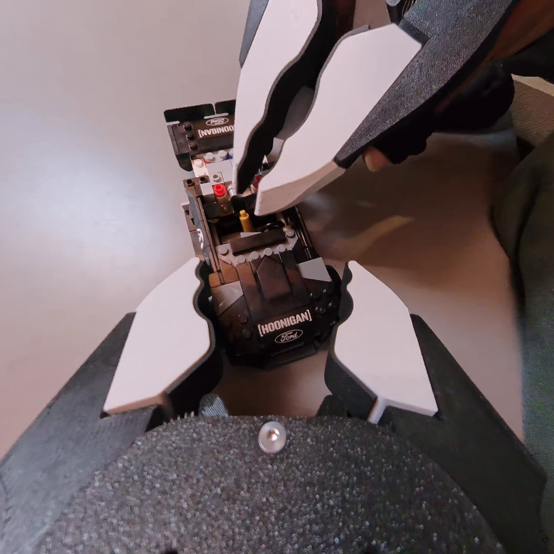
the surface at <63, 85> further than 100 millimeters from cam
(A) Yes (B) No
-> A
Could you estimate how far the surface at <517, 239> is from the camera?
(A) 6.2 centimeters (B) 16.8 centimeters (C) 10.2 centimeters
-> B
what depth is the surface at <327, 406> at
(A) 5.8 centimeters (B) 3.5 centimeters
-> A
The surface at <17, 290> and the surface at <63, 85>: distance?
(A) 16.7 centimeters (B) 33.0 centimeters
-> A
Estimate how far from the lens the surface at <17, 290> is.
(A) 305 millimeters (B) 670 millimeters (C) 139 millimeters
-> C
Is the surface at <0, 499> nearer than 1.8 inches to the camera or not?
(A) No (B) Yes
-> A
